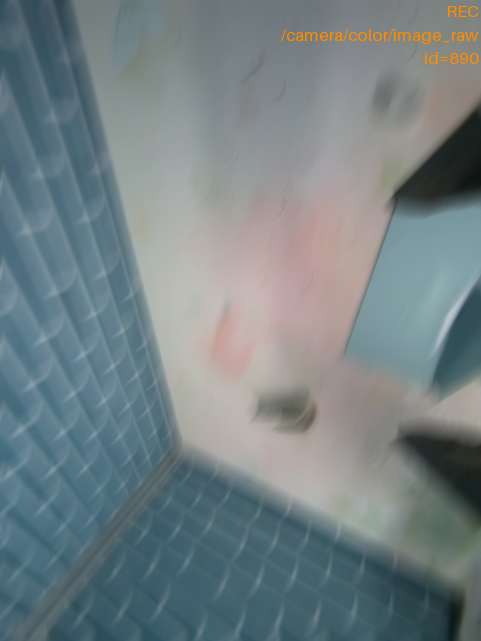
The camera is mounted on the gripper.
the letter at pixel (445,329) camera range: 11.7 inches
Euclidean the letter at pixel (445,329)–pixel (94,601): 33.3 inches
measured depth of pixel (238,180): 13.1 inches
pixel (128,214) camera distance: 17.5 inches
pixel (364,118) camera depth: 9.7 inches
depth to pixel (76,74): 14.7 inches
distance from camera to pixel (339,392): 16.4 inches
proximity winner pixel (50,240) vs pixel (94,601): pixel (50,240)
